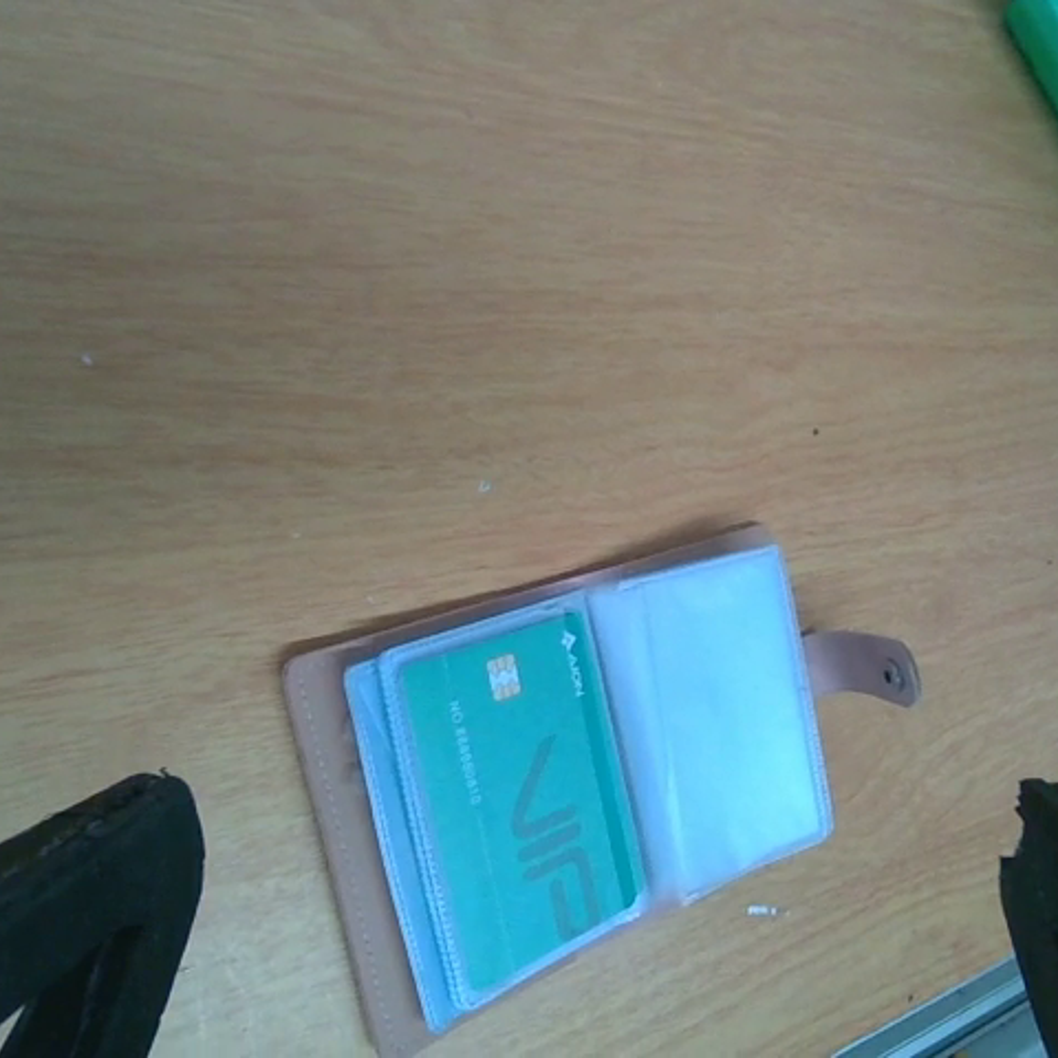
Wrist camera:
**Question:** Across the image, toward the teal-green card, which way does the card holder at (697, 655) need to go? Left or right?
**Answer:** Left.

**Question:** Relative to the photo, should the teal-green card be pushed down or up so it arrives at the card holder at (697, 655)?
**Answer:** Up.

